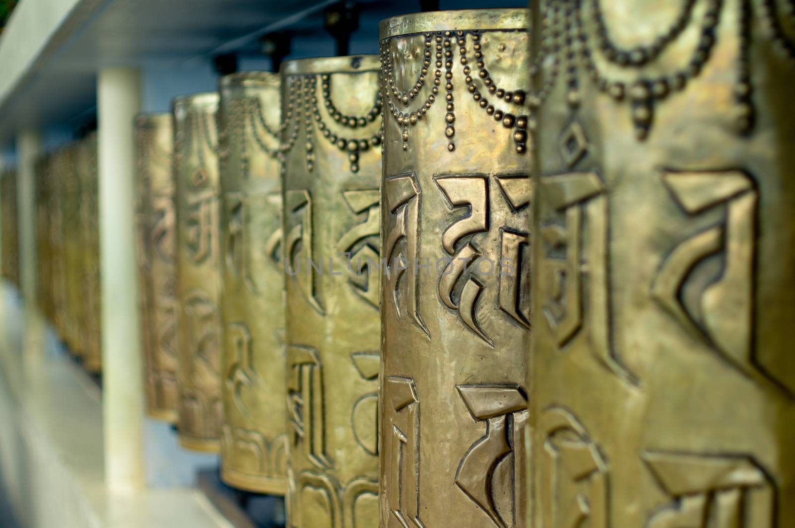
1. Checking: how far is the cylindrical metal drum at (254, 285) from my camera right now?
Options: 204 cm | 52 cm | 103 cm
204 cm
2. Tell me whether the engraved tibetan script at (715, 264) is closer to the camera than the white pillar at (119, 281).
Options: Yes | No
Yes
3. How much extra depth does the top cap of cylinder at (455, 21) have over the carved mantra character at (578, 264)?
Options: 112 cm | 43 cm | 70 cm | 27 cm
27 cm
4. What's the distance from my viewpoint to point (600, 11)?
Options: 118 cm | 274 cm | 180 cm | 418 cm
118 cm
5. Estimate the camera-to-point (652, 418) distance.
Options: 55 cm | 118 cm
118 cm
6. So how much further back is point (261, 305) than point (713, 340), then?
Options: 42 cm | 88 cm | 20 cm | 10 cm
88 cm
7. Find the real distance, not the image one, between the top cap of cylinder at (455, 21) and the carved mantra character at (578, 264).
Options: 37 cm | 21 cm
37 cm
